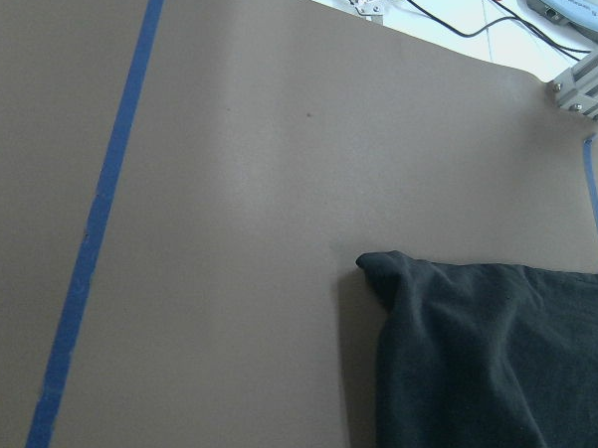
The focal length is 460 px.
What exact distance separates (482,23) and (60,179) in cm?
60.1

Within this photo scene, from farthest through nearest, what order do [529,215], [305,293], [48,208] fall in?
[529,215] > [305,293] > [48,208]

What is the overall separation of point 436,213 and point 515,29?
467 millimetres

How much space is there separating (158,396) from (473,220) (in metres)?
0.257

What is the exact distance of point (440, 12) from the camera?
61.9 cm

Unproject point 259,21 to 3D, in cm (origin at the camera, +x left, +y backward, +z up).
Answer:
(3.0, -35.6, 15.5)

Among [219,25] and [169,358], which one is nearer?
[169,358]

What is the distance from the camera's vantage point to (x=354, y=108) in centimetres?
35.8

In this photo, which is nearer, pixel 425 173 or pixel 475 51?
pixel 425 173

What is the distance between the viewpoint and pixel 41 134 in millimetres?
267

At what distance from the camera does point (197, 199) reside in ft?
0.936

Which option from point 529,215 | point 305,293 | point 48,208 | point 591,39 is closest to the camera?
point 48,208

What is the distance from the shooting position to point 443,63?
41.4 cm

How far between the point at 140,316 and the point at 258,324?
0.065 meters

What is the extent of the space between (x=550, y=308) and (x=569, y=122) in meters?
0.202

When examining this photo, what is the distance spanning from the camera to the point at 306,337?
0.277 meters

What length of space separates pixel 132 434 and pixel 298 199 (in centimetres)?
16.7

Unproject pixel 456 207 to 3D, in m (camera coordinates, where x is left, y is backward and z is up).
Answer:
(-0.122, -0.357, 0.013)

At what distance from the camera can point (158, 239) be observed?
0.878 feet

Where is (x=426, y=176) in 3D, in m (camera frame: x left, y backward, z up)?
(-0.099, -0.358, 0.037)

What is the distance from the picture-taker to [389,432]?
0.260 m

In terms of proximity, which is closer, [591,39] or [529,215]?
[529,215]

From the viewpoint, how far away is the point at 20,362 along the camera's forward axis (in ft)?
0.729
